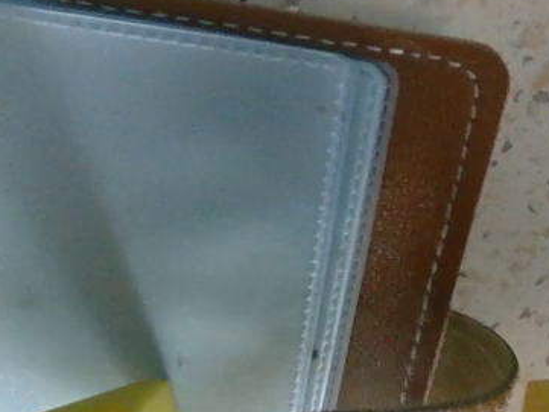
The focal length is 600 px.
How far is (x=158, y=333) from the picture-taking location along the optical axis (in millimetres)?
91

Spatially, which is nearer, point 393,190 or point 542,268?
point 393,190

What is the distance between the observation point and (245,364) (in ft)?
0.307

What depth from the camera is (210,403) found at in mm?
97

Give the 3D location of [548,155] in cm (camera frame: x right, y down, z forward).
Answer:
(4.5, -0.8, 9.4)

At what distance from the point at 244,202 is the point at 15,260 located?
0.033m

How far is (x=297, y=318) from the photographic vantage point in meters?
0.090

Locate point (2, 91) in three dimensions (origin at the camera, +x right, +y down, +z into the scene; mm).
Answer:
(-34, -14, 77)

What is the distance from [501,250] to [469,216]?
0.075 ft

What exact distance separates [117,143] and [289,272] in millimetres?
30

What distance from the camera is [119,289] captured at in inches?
3.48

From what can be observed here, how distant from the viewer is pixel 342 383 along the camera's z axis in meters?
0.094

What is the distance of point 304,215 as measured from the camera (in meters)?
0.083

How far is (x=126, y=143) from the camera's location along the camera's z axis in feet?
0.262

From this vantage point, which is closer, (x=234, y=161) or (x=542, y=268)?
(x=234, y=161)
